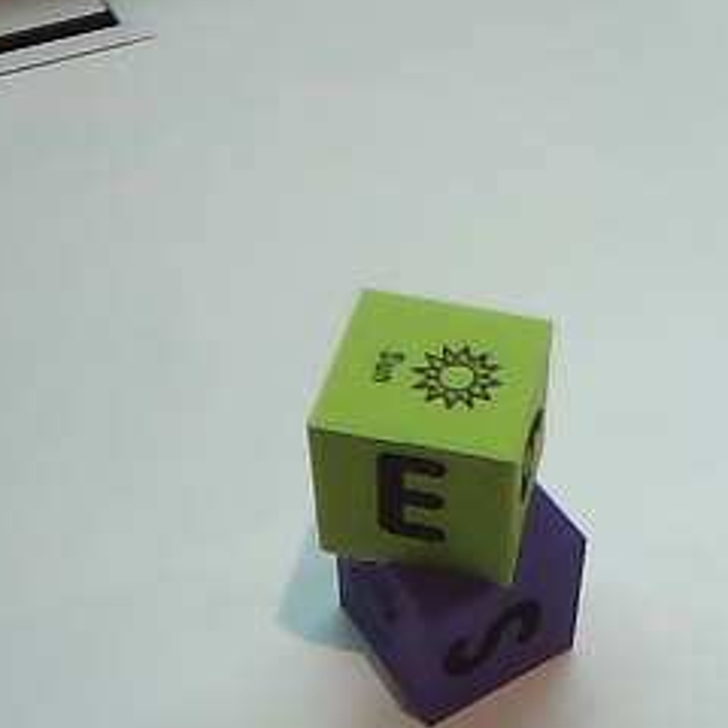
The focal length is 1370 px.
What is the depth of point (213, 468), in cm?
44.5
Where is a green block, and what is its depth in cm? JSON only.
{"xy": [426, 432], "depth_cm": 32.3}
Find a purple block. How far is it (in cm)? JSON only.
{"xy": [453, 638], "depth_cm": 35.5}
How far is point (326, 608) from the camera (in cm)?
40.8
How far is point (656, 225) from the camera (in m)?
0.535
